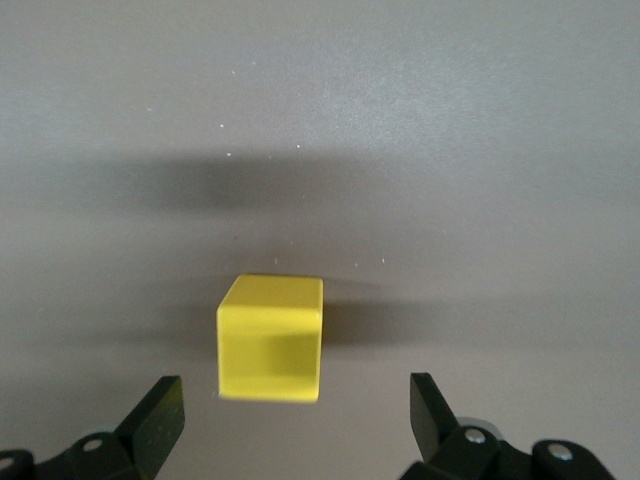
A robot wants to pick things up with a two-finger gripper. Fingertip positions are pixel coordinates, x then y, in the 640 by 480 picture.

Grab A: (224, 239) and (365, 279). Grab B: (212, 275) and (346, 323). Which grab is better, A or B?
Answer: B

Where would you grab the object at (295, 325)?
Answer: [[212, 325], [341, 328]]

